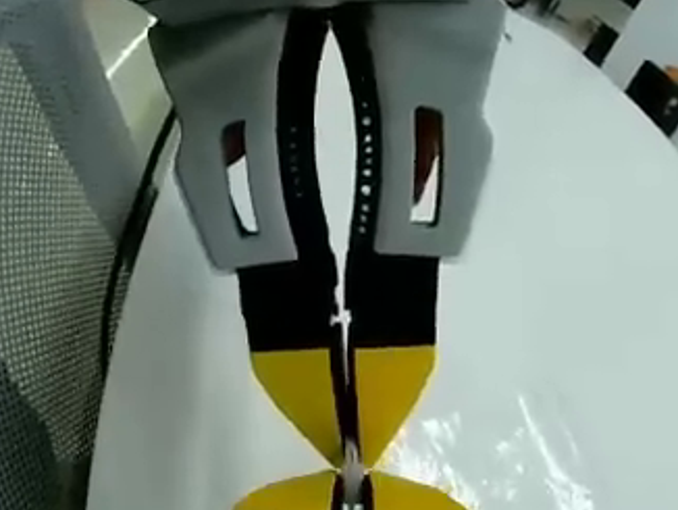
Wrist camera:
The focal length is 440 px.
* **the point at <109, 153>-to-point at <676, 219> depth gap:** 32.7 centimeters
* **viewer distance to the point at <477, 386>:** 24.8 centimeters
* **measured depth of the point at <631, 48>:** 240.6 centimeters
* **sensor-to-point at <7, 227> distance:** 17.3 centimeters
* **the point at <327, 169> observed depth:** 33.9 centimeters
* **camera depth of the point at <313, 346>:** 11.7 centimeters
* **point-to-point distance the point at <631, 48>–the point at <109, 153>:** 342.5 centimeters
